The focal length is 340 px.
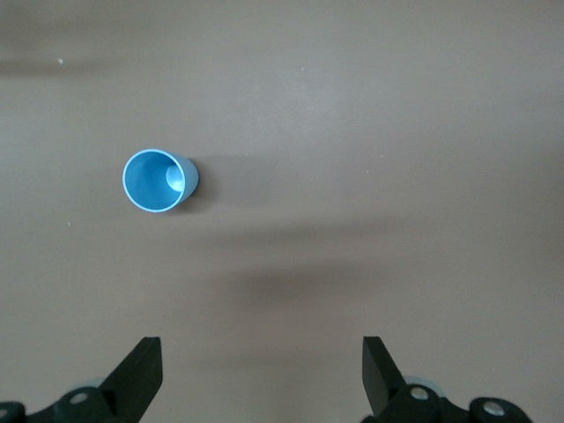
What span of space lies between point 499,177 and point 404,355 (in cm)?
31.9

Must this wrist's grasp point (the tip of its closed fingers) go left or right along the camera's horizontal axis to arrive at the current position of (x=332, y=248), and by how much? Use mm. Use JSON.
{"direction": "right", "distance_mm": 85}

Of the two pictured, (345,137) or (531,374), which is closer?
(345,137)

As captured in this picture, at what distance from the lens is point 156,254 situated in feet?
1.796

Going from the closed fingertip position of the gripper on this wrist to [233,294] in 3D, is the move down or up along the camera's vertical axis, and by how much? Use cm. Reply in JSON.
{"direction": "down", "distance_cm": 6.7}

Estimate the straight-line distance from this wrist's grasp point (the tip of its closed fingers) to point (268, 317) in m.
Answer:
0.411

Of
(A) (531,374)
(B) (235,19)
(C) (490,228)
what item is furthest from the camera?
(A) (531,374)

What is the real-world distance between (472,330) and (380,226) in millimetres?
235

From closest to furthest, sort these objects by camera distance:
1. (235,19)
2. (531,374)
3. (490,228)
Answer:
(235,19), (490,228), (531,374)

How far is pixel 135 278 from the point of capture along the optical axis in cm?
55.6

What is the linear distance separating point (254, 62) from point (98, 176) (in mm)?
296

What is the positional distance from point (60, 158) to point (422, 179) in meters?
0.555

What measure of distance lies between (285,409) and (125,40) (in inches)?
25.27

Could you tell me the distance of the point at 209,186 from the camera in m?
0.524

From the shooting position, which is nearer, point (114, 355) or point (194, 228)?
point (194, 228)

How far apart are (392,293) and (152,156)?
41.5 cm

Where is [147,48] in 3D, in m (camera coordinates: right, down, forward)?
(-0.198, -0.242, 0.489)

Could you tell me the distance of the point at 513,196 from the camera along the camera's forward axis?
0.511 m

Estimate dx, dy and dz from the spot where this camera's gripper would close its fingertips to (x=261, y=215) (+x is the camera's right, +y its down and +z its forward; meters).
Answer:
(-0.026, -0.062, 0.366)

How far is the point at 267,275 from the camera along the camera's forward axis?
0.547 m

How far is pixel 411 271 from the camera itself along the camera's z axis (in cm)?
53.8

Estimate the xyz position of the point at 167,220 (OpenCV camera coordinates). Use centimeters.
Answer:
(-18.4, 0.9, 53.7)

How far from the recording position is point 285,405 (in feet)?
1.935

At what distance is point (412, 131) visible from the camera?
499 mm

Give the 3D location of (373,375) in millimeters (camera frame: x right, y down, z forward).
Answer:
(34, 62, 132)

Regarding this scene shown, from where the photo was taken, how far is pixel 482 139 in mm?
498

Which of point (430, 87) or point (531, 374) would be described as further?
point (531, 374)
